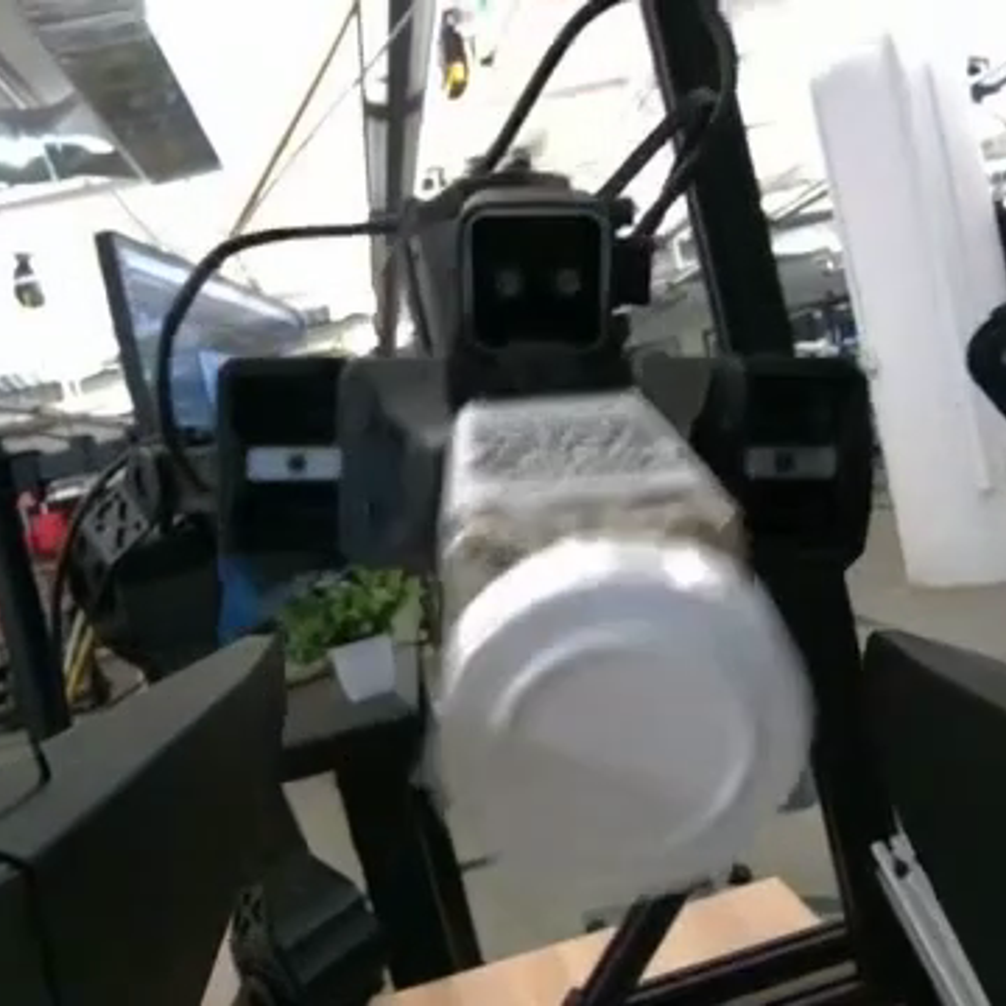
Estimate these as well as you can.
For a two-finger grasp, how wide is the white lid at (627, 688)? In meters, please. 0.042 meters.
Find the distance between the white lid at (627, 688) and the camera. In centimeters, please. 10.1 centimeters.
